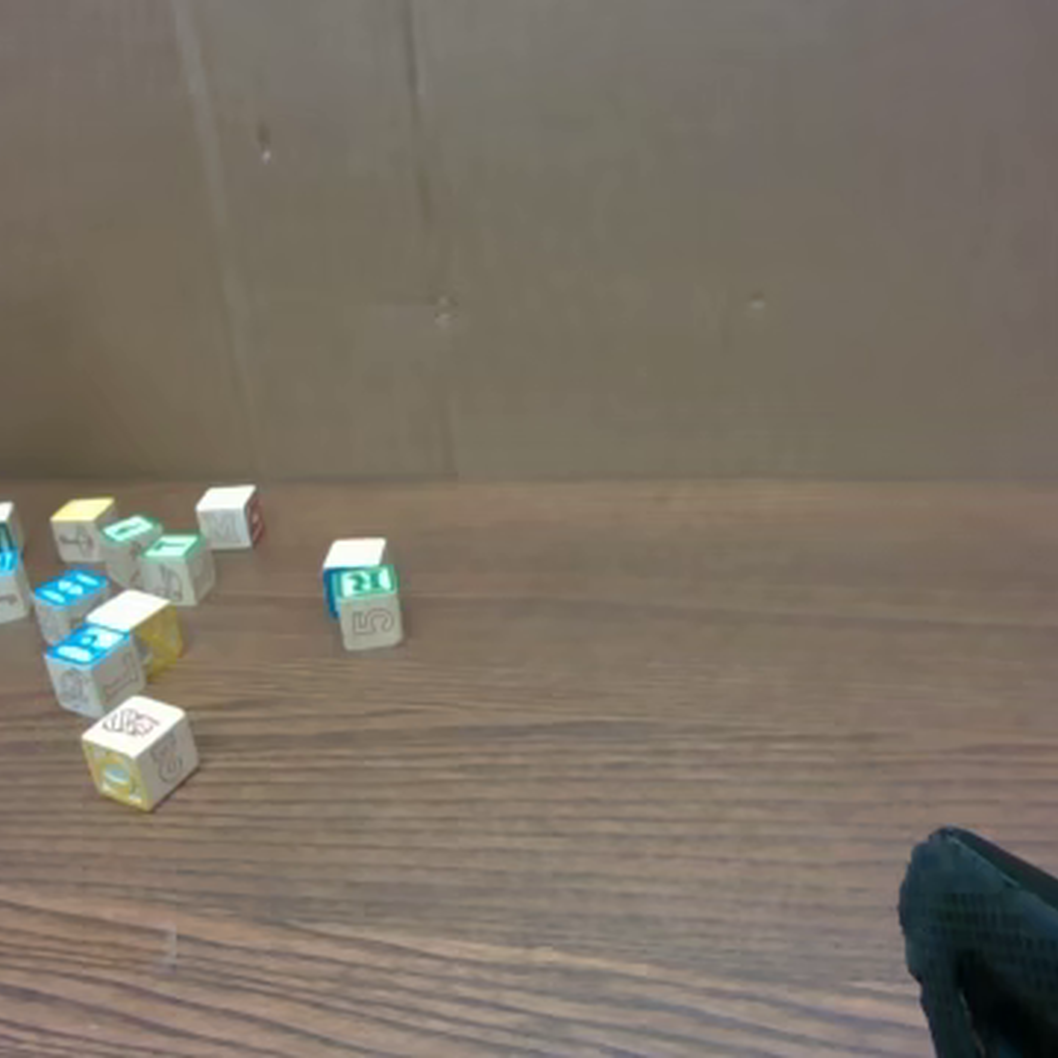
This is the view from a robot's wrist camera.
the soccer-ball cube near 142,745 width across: 4.3 cm
